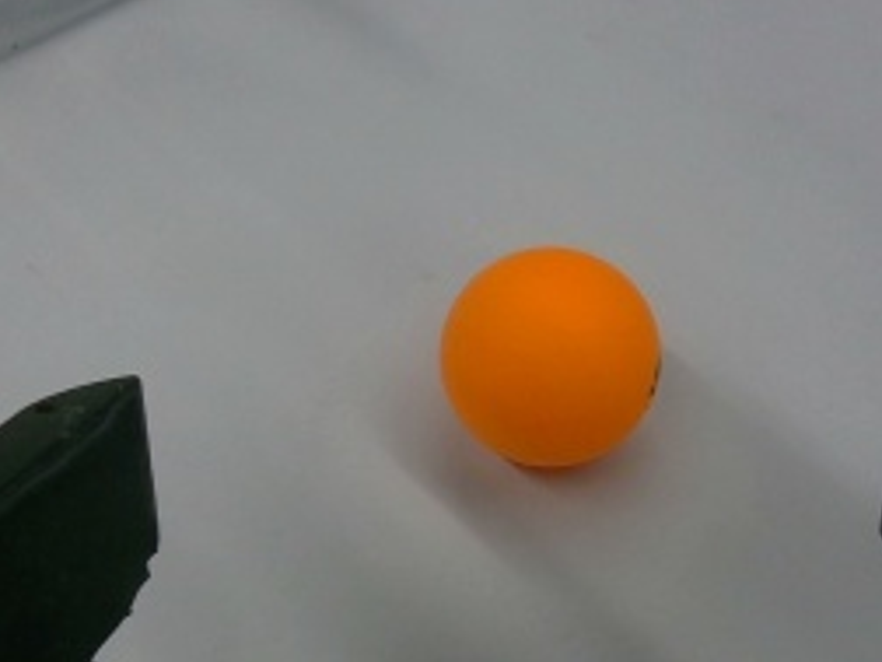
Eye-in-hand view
Looking at the picture, what's the actual width of the loose ball @ (551, 359)?
Answer: 3.8 cm
What's the z-distance of the loose ball @ (551, 359) from the camera?
Answer: 12.3 cm
